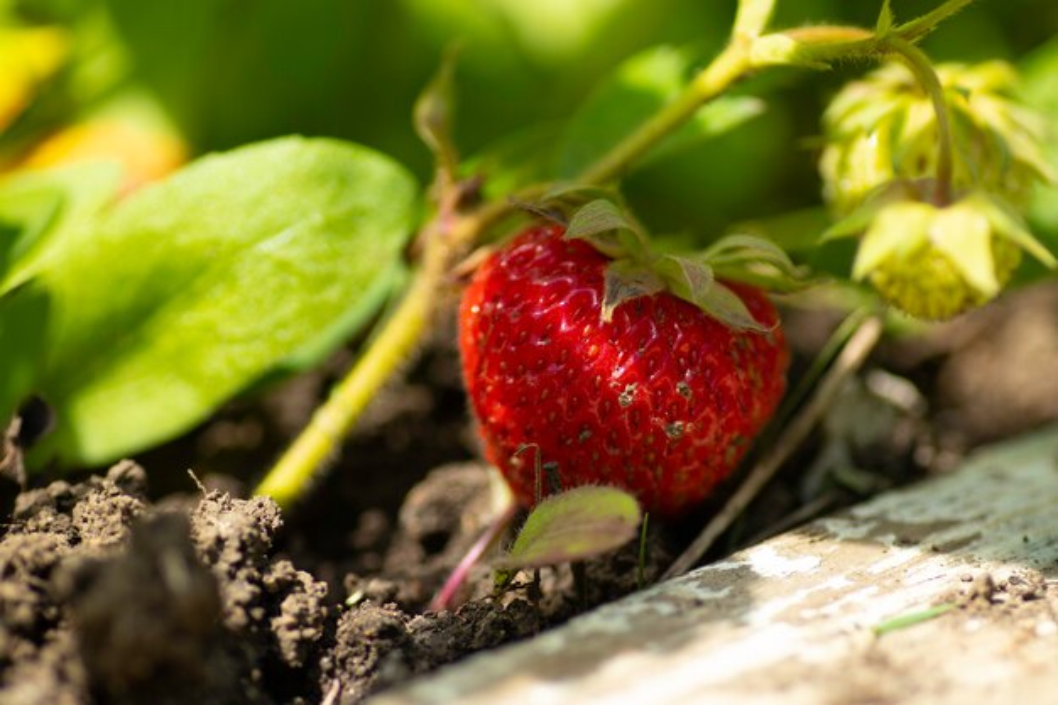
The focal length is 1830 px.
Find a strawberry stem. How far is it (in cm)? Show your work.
Position in the image: (379, 352)
Edges: (278, 501), (490, 203)
Size in the image = sqrt((490 - 278)^2 + (501 - 203)^2) = 366 px
Physical size: about 3.8 cm
Distance = focal length * physical size / size in the image = 1830 * 3.8 / 366 = 19.0 cm
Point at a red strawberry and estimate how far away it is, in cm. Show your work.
Position in the image: (609, 376)
Edges: (460, 322), (758, 430)
Size in the image = sqrt((758 - 460)^2 + (430 - 322)^2) = 317 px
Physical size: about 2.9 cm
Distance = focal length * physical size / size in the image = 1830 * 2.9 / 317 = 16.7 cm
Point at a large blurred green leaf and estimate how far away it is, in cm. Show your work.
Position in the image: (213, 288)
Edges: (34, 457), (399, 166)
Size in the image = sqrt((399 - 34)^2 + (457 - 166)^2) = 467 px
Physical size: about 4.6 cm
Distance = focal length * physical size / size in the image = 1830 * 4.6 / 467 = 18.0 cm
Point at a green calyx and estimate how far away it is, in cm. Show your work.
Position in the image: (680, 269)
Edges: (565, 237), (800, 286)
Size in the image = sqrt((800 - 565)^2 + (286 - 237)^2) = 240 px
Physical size: about 2.2 cm
Distance = focal length * physical size / size in the image = 1830 * 2.2 / 240 = 16.8 cm
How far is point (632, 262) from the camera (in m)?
0.170
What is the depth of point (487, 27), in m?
0.221
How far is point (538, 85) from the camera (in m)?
0.225
